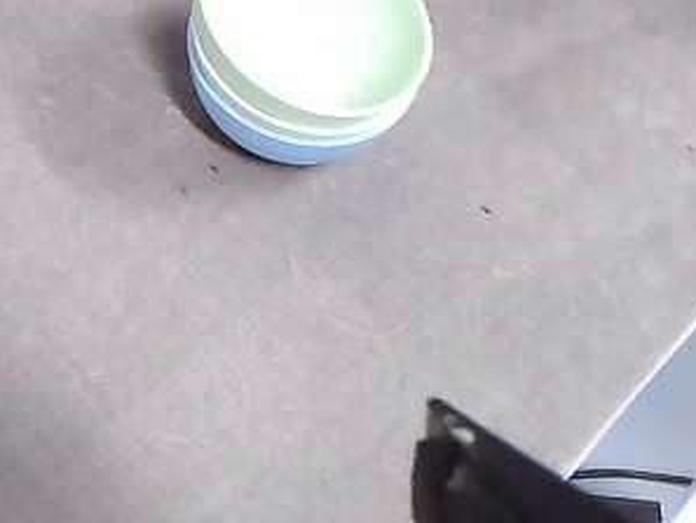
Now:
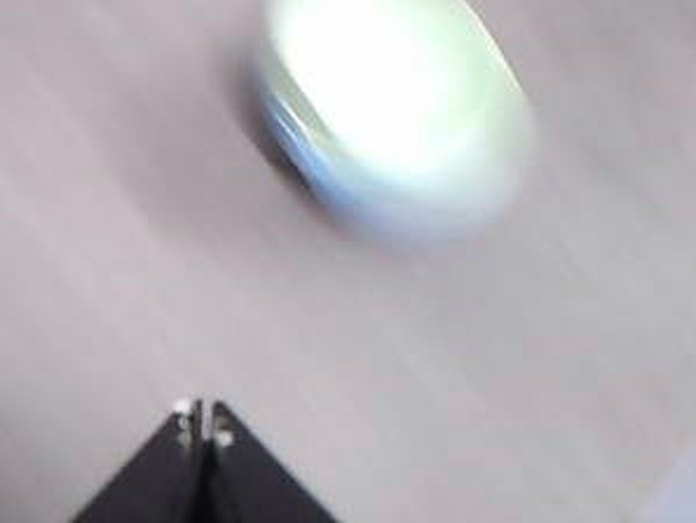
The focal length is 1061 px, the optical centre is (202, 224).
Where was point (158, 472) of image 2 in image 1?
on the gripper
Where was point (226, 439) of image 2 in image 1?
on the gripper
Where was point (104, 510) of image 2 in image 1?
on the gripper
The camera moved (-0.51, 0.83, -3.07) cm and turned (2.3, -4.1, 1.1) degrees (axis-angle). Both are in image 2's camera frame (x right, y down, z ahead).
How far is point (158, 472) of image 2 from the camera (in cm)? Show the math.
Match in image 1: it moves with the camera, so can't triangulate
Depth ≈ 10.9 cm
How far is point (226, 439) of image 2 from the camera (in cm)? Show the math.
Match in image 1: it moves with the camera, so can't triangulate
Depth ≈ 11.7 cm
